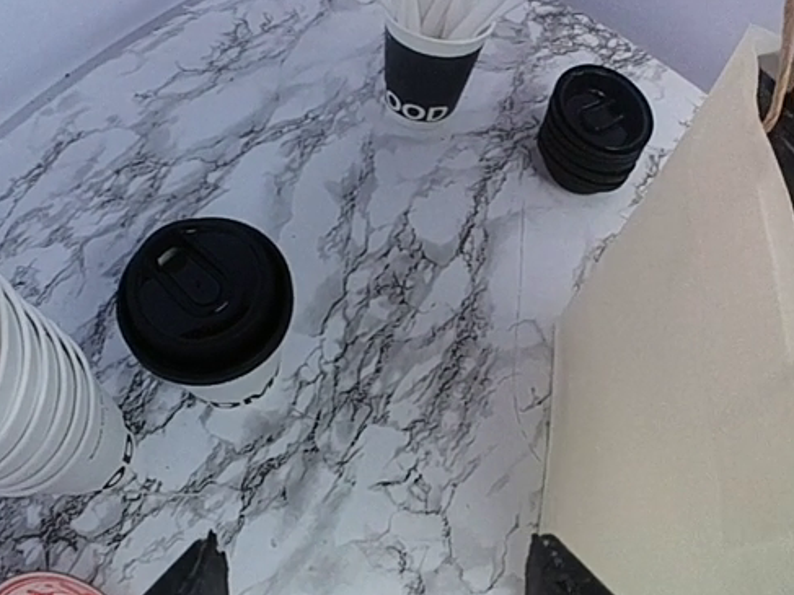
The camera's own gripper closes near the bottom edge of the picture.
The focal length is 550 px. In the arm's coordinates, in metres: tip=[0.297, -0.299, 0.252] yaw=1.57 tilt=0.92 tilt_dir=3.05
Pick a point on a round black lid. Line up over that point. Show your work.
Round black lid: pixel (600, 108)
Spot straight below the gripper: (331, 555)
Gap right in the image ≈ 0.218 m
Gap up in the image ≈ 0.329 m
Image right, in the arm's axes = (cos(yaw), sin(yaw)) = (cos(1.57), sin(1.57)) = (0.001, 1.000)
Image up, in the arm's axes = (-sin(yaw), cos(yaw)) = (-1.000, 0.001)
Move = gap right × image right + gap up × image up = 0.218 × (0.001, 1.000) + 0.329 × (-1.000, 0.001) = (-0.329, 0.218) m
Target = tip + move = (0.297, -0.299) + (-0.329, 0.218) = (-0.032, -0.081) m
Length of the move = √((-0.329)² + 0.218²) = 0.395 m
Lined up already (within 0.02 m)? 0.395 ≥ 0.02, so no
